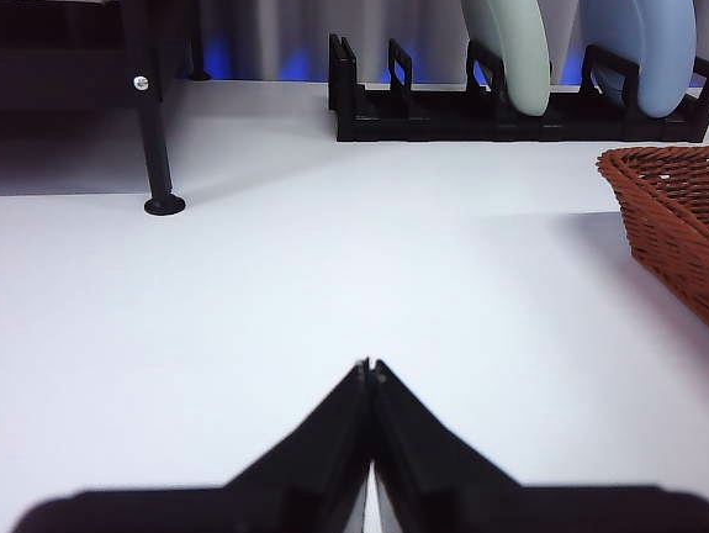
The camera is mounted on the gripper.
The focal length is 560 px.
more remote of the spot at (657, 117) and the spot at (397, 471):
The spot at (657, 117)
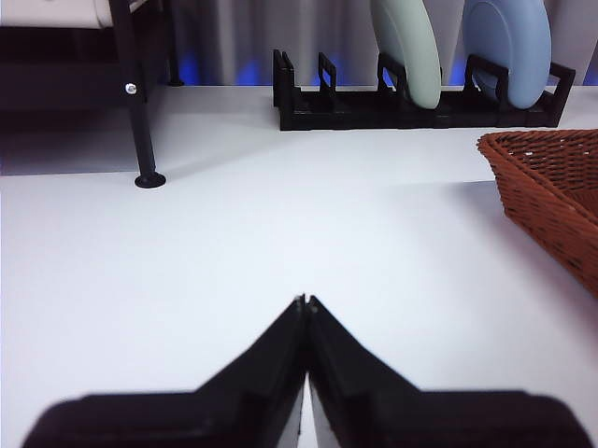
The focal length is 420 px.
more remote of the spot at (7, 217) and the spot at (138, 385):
The spot at (7, 217)
